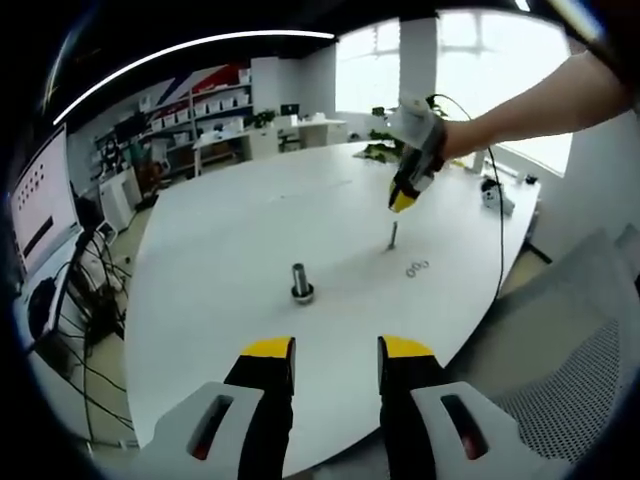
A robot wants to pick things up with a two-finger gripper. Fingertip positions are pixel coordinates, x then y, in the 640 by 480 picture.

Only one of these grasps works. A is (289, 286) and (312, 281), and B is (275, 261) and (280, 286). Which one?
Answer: A

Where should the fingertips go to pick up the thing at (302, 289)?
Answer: [[287, 285], [313, 281]]

